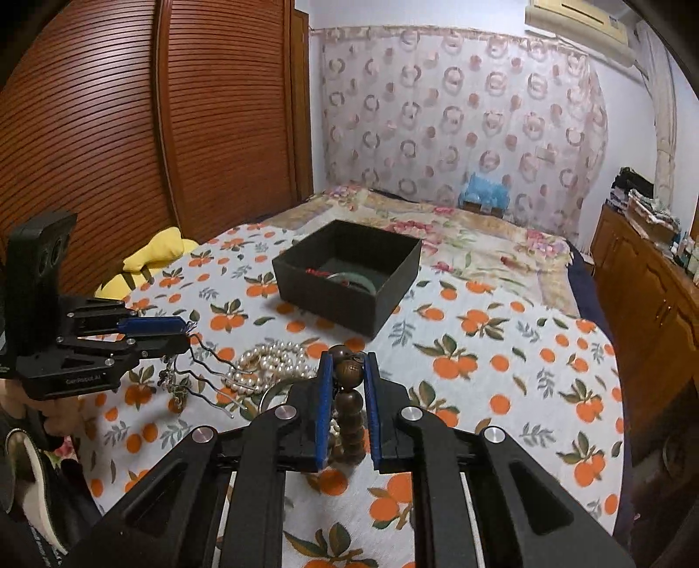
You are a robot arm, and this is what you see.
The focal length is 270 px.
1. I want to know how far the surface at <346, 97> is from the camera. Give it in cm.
178.2 cm
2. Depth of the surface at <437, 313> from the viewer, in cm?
29.6 cm
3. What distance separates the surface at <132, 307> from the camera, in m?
0.318 m
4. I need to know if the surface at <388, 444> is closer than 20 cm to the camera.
yes
